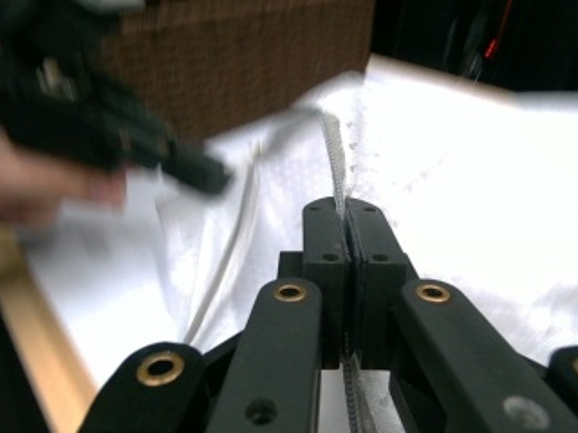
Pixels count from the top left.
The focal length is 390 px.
Operator: closer one? the point at [120, 248] / the point at [289, 298]
Robot: the point at [289, 298]
Operator: closer one? the point at [4, 414] / the point at [18, 208]
Robot: the point at [4, 414]
Operator: closer one? the point at [69, 188] / the point at [486, 119]
Robot: the point at [69, 188]
Operator: How far away does the point at [457, 406] sit from the point where this was shot (centimetres)? Round it.
Robot: ~5 cm
Operator: What's the straight distance from the point at [4, 414] over to the point at [289, 298] (centimetres)? Round it.
Robot: ~20 cm
Operator: Can you estimate how far the point at [18, 208] is from the point at [69, 188] (centimetres)? Round it.
Robot: ~4 cm
